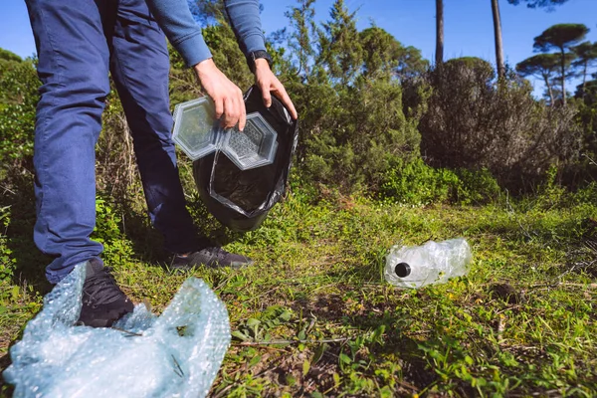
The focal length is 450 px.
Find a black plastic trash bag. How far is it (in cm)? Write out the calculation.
Position in the image: (251, 184)
Endpoints: (221, 222), (284, 106)
Size in the image = √((284 - 221)² + (222 - 106)²) = 132 px
True size ≈ 42.6 cm
Distance from the camera = focal length × true size / size in the image = 450 × 42.6 / 132 = 145.2 cm
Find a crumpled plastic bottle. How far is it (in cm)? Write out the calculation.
Position in the image: (427, 263)
Endpoints: (384, 272), (472, 255)
Size in the image = √((472 - 384)² + (272 - 255)²) = 90 px
True size ≈ 26.4 cm
Distance from the camera = focal length × true size / size in the image = 450 × 26.4 / 90 = 132.0 cm
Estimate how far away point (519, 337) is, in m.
0.946
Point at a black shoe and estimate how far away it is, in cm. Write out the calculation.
Position in the image: (210, 259)
Endpoints: (172, 260), (252, 260)
Size in the image = 252 - 172 = 80 px
True size ≈ 24.6 cm
Distance from the camera = focal length × true size / size in the image = 450 × 24.6 / 80 = 138.4 cm
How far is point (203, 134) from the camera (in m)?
1.319
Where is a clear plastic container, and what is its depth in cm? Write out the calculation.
Position in the image: (216, 137)
Endpoints: (174, 120), (275, 151)
Size in the image = √((275 - 174)² + (151 - 120)²) = 106 px
True size ≈ 30.6 cm
Distance from the camera = focal length × true size / size in the image = 450 × 30.6 / 106 = 129.9 cm
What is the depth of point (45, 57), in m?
1.066
